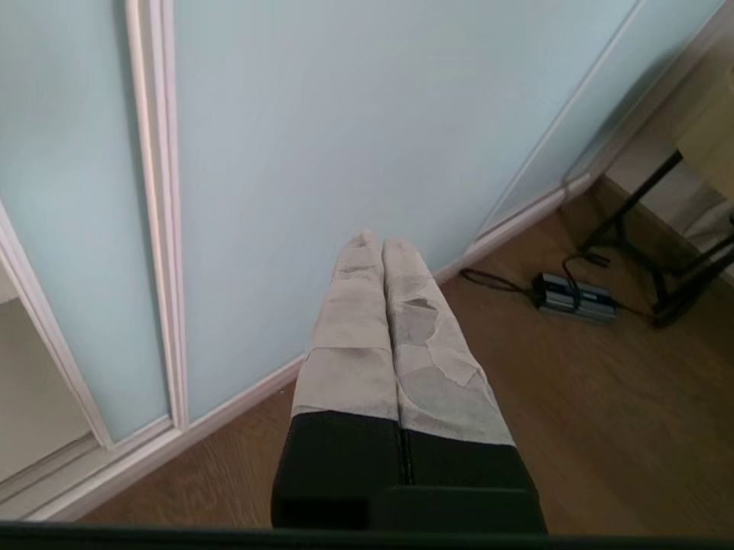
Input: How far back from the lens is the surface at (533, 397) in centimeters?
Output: 128 cm
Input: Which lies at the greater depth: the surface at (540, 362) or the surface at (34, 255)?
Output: The surface at (540, 362)
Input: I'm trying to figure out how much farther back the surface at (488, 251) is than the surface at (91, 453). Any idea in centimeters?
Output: 72 cm
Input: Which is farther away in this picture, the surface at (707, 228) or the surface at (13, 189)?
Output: The surface at (707, 228)
